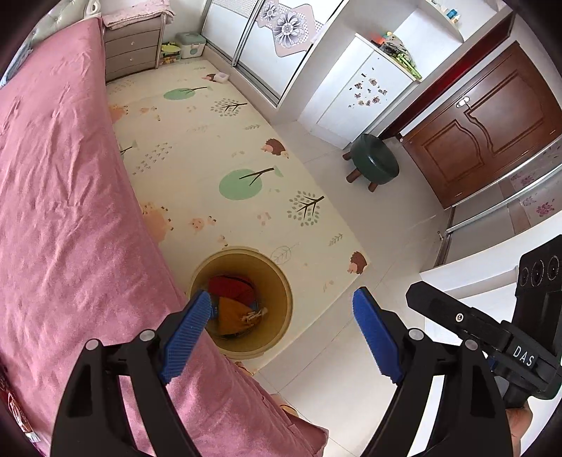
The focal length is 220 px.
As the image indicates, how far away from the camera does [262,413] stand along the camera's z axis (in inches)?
9.42

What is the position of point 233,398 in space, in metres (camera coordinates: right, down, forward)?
(-0.064, 0.217, 0.223)

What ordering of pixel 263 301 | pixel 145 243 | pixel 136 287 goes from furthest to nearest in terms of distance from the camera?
pixel 263 301
pixel 145 243
pixel 136 287

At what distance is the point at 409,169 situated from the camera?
1.800 m

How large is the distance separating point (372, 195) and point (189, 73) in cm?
154.6

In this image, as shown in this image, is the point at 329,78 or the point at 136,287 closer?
the point at 136,287

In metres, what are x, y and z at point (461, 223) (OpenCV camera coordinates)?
(1.557, -0.104, 1.391)

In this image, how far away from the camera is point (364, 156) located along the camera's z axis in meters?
1.131

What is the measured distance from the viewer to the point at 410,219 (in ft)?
4.858

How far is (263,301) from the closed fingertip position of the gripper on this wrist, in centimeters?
61.1

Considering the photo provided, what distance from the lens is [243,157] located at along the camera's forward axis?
1005 mm

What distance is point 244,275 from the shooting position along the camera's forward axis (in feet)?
2.312

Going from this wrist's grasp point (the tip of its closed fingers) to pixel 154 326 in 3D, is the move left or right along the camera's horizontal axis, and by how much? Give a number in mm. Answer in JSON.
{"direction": "left", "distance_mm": 160}

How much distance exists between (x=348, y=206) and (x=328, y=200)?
0.494 ft

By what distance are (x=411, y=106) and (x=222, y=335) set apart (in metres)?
2.338

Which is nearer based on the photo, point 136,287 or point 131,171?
point 136,287

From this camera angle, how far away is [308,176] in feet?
3.722

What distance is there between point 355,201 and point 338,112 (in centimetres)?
55.7

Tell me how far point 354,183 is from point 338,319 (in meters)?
0.845

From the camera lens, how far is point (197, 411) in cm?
18.5

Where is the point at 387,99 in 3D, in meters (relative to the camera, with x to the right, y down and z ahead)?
(0.594, -0.764, 0.938)

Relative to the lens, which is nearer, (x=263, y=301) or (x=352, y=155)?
(x=263, y=301)

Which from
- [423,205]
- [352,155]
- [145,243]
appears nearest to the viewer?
[145,243]

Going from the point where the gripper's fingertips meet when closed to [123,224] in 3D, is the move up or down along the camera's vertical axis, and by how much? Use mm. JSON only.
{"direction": "up", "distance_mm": 50}

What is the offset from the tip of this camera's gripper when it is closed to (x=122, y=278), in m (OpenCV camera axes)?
(-0.207, 0.022, 0.091)

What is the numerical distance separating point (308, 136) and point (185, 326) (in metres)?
1.398

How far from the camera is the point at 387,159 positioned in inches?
46.00
